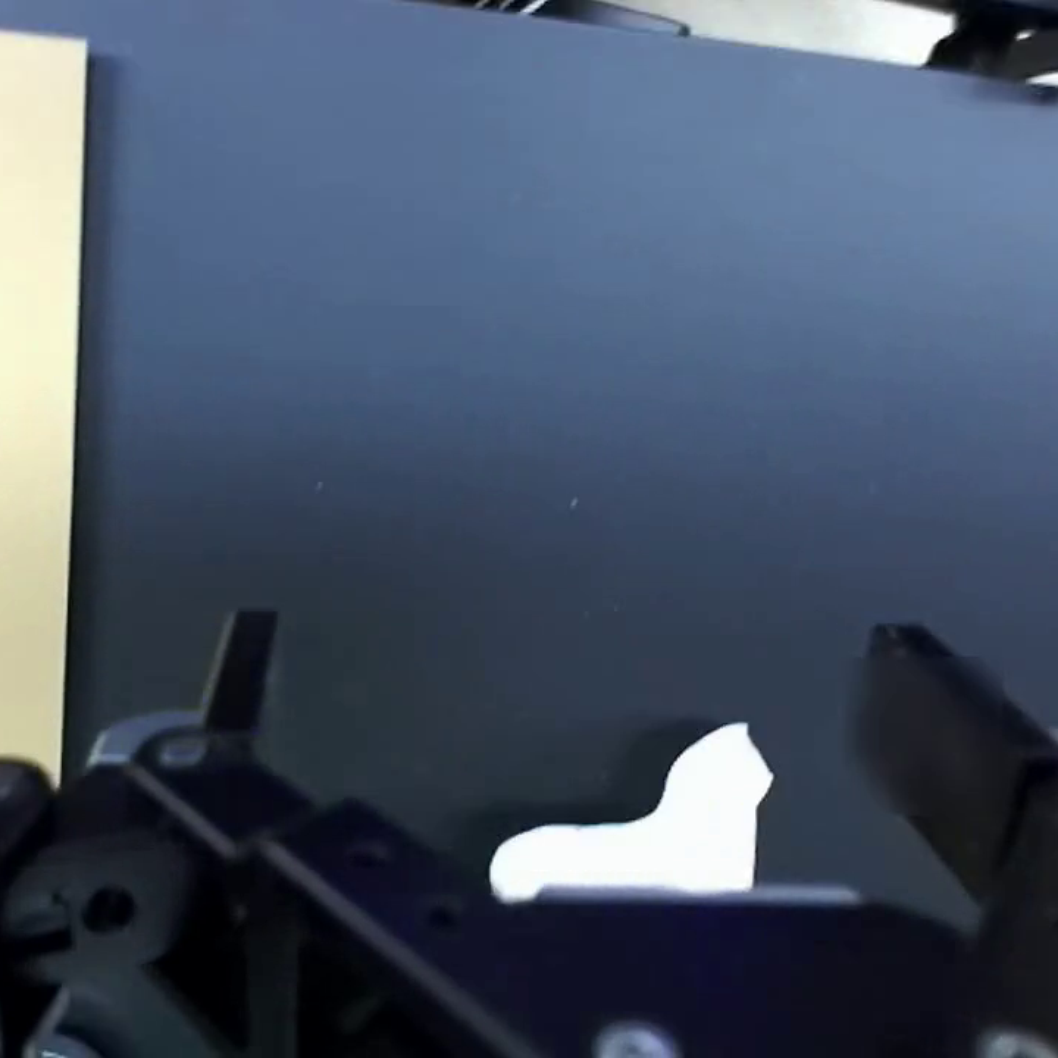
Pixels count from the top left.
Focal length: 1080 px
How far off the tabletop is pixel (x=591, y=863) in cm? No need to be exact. 6 cm
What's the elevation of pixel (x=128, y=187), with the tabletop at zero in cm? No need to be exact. 0 cm
